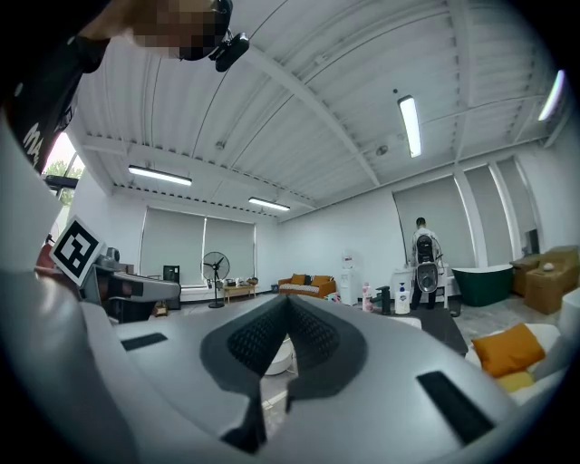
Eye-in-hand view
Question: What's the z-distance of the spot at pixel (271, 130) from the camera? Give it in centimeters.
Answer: ~164 cm

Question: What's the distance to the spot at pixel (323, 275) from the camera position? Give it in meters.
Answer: ~3.83 m

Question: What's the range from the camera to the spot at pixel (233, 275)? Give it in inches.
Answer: ~160 in

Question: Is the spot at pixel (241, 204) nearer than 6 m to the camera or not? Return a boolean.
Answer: true

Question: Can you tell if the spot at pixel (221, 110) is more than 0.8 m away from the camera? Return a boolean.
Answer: true

